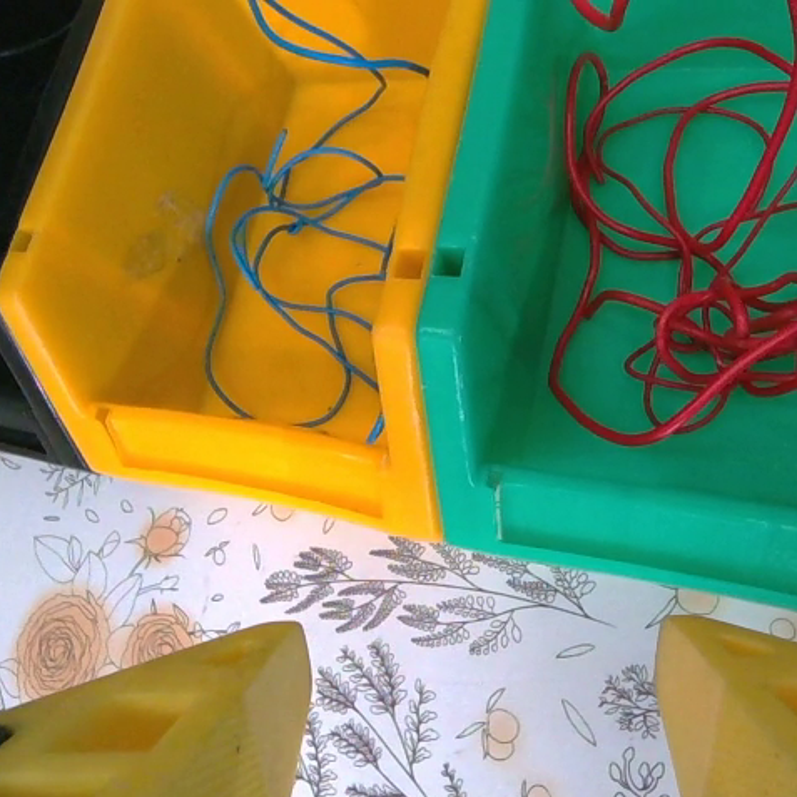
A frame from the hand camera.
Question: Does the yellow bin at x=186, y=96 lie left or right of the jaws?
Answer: left

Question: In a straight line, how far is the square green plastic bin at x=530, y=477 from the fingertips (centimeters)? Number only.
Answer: 6.3

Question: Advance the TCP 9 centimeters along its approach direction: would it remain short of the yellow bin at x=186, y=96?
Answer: Yes.

